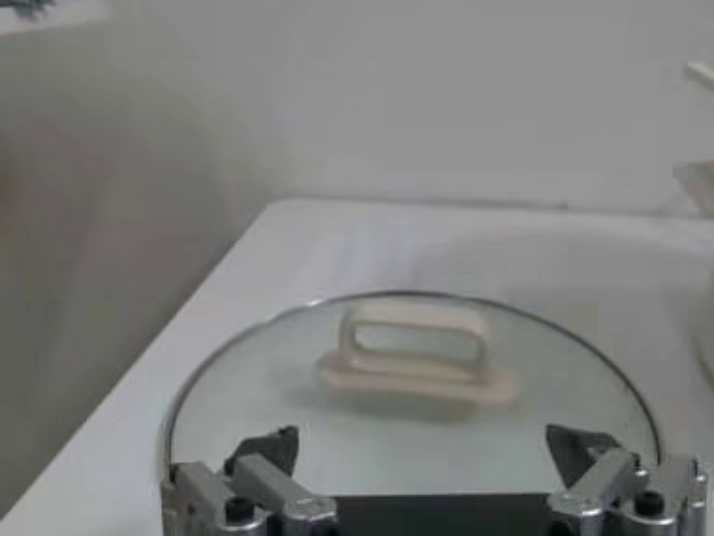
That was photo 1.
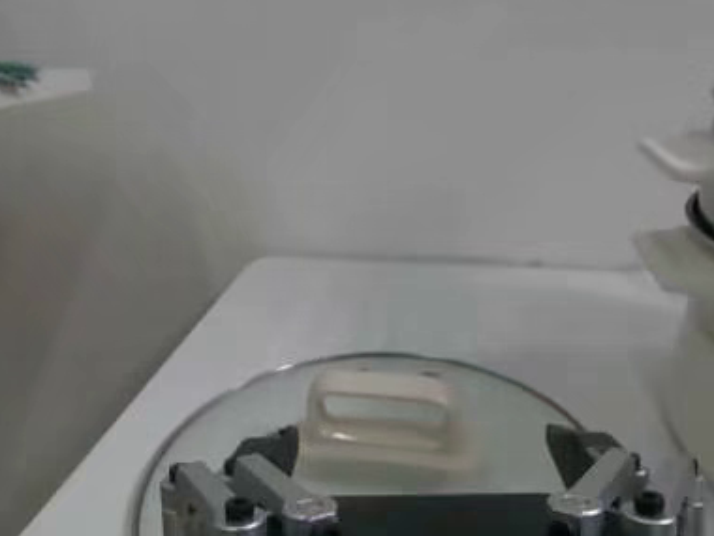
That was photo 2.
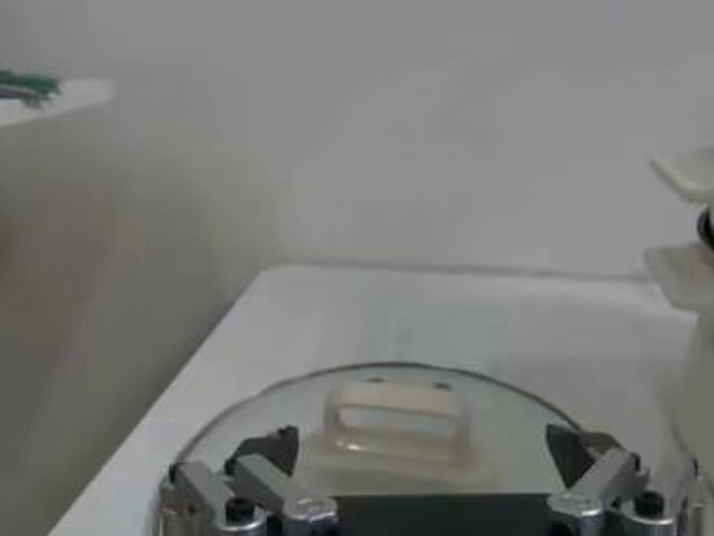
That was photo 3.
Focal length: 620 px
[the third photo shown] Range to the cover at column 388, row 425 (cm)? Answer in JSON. {"estimate_cm": 36.2}
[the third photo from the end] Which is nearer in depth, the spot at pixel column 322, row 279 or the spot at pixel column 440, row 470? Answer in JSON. {"estimate": "spot at pixel column 440, row 470"}
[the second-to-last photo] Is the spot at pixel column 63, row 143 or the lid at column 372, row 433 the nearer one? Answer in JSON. {"estimate": "lid at column 372, row 433"}
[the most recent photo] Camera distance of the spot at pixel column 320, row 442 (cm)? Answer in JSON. {"estimate_cm": 37.4}
